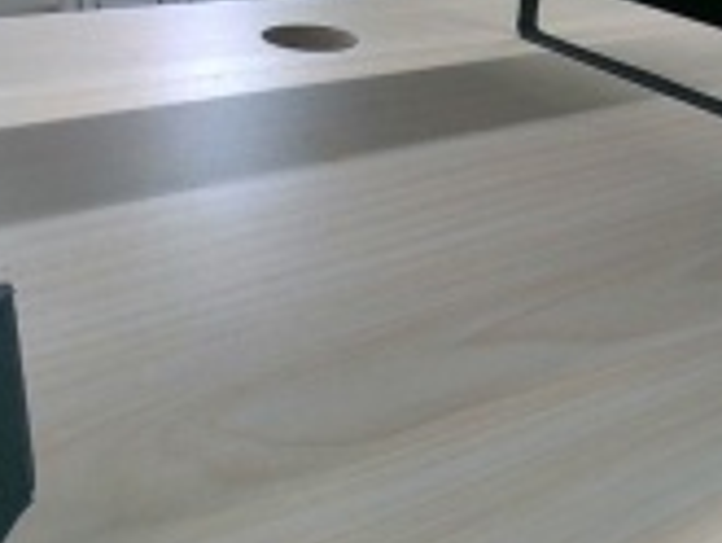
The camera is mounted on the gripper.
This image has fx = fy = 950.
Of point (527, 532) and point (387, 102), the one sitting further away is point (387, 102).
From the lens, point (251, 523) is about 20 centimeters away.
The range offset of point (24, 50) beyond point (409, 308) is 18 centimeters.
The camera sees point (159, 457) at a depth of 22 centimeters.
